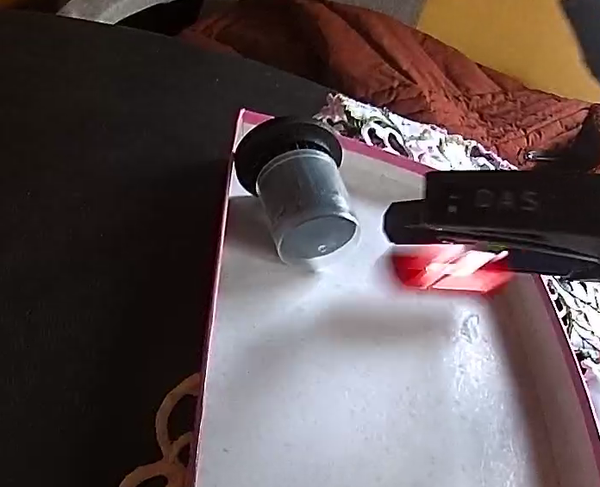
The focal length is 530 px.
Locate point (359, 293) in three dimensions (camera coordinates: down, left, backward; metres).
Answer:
(0.024, -0.030, -0.265)

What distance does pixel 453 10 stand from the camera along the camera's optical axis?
34.54 inches

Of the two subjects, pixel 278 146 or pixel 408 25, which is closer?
pixel 278 146

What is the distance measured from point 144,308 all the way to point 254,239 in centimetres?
7.3

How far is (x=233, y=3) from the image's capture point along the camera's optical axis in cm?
93.6

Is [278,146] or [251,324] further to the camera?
[278,146]

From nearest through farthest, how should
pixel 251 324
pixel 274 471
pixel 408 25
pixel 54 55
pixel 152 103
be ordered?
pixel 274 471 → pixel 251 324 → pixel 152 103 → pixel 54 55 → pixel 408 25

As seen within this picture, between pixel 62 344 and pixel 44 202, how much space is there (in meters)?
0.095

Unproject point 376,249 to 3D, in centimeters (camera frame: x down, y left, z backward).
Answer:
(0.2, -4.3, -29.9)

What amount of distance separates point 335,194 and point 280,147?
0.037 m

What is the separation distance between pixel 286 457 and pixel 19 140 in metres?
0.243

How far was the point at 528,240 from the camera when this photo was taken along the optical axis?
159 millimetres

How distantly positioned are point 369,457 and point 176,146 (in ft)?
0.722

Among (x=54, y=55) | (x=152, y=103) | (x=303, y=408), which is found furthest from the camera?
(x=54, y=55)

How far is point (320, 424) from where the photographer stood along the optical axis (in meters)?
0.197

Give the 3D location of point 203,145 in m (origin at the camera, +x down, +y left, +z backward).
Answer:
(-0.064, 0.059, -0.335)

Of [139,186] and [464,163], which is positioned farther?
[464,163]

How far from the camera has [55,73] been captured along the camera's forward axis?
1.219 feet

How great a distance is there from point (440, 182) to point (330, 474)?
0.112m

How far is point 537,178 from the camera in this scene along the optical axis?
0.495ft

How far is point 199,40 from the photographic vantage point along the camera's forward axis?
75.3 centimetres

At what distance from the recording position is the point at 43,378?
174 mm

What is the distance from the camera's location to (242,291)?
23.7 cm
